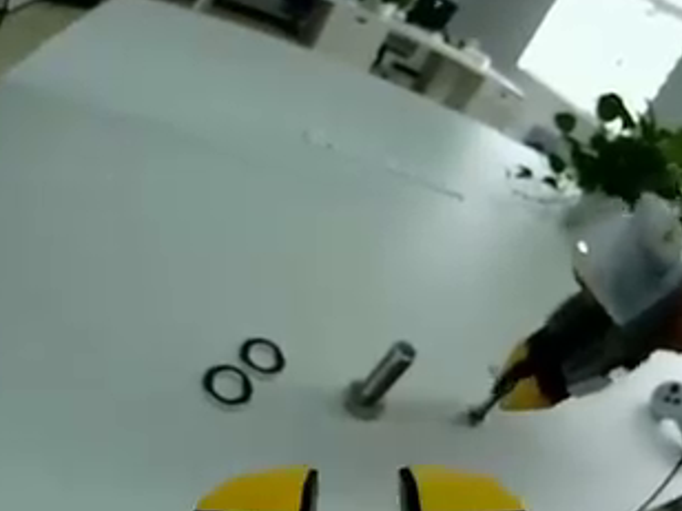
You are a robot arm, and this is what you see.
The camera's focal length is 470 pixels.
In this image, the depth of the spot at pixel (680, 140) is roughly 87 cm.
The distance of the spot at pixel (421, 142) from the spot at pixel (142, 412) is about 80 cm.
Of the spot at pixel (3, 32) and the spot at pixel (142, 412), the one in front from the camera's view is the spot at pixel (142, 412).
